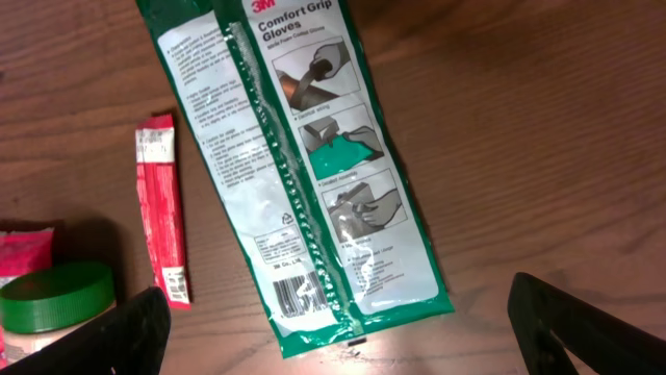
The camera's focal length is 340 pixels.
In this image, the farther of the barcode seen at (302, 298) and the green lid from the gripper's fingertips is the green lid.
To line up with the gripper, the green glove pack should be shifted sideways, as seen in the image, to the right.
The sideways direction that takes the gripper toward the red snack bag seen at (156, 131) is left.
